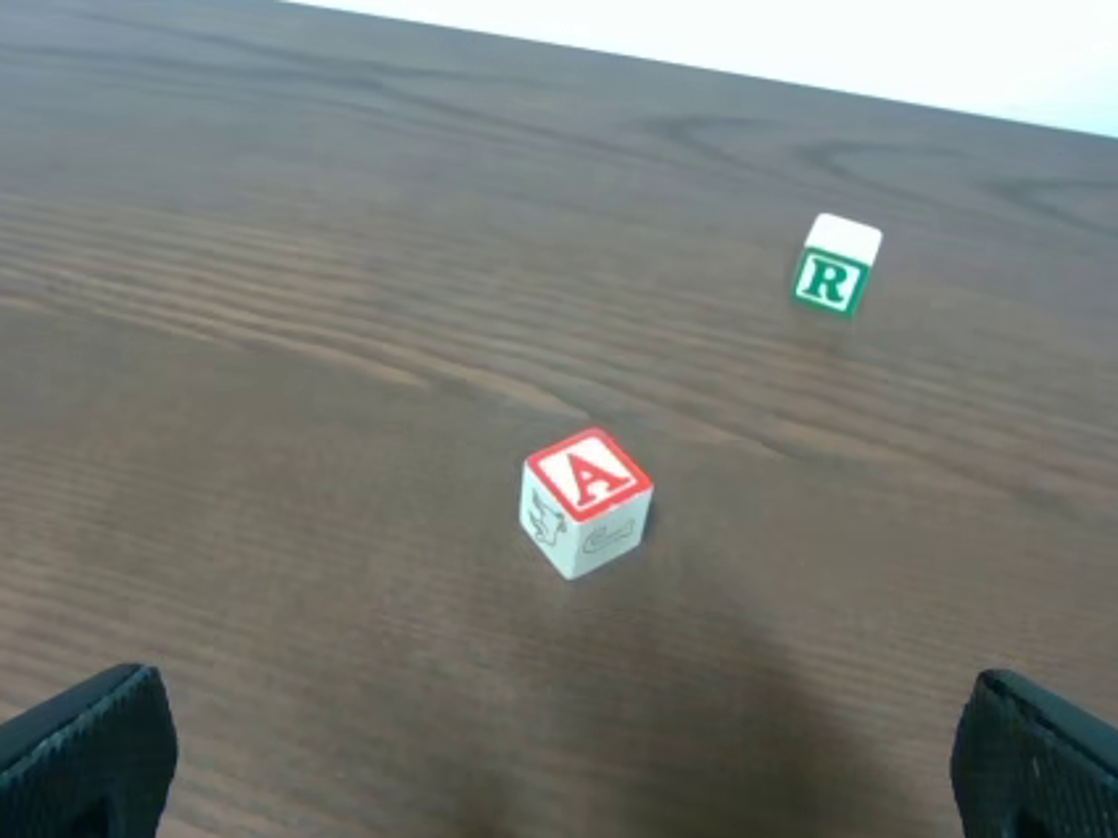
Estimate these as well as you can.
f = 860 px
Check whether the width of the block seen at column 589, row 486 is under 9 cm. Reply YES or NO. YES
